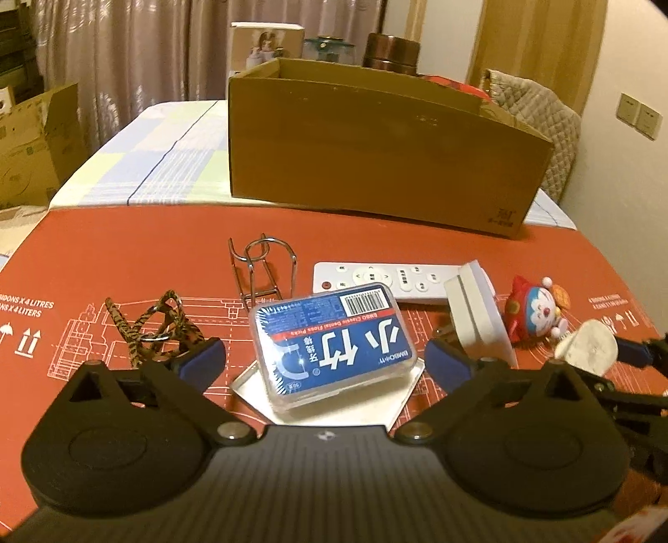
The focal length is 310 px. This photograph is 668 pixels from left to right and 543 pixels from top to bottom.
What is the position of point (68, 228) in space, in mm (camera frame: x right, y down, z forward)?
(-277, -40, 249)

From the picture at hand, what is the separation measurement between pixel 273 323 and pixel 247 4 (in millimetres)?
1511

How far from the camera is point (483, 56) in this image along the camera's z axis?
57.5cm

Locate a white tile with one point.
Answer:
(267, 395)

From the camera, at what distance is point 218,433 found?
58mm

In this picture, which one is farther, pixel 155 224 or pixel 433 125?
pixel 155 224

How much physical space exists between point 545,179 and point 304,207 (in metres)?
0.84

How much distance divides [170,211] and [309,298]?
20.4 cm

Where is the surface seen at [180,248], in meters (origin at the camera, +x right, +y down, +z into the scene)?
(-0.126, -0.015, 0.250)

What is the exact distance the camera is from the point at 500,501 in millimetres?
35

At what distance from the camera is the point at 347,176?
291 millimetres

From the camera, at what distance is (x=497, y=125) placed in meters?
0.24

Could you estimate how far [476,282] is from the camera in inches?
6.90

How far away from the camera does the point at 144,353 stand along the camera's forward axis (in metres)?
0.17

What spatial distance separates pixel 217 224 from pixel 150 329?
0.423 ft

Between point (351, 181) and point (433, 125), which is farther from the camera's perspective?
point (351, 181)

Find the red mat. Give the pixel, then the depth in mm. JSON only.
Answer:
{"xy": [125, 259], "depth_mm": 230}

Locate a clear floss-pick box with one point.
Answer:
(332, 341)

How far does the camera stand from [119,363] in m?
0.16

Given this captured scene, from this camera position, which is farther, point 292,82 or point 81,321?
point 292,82
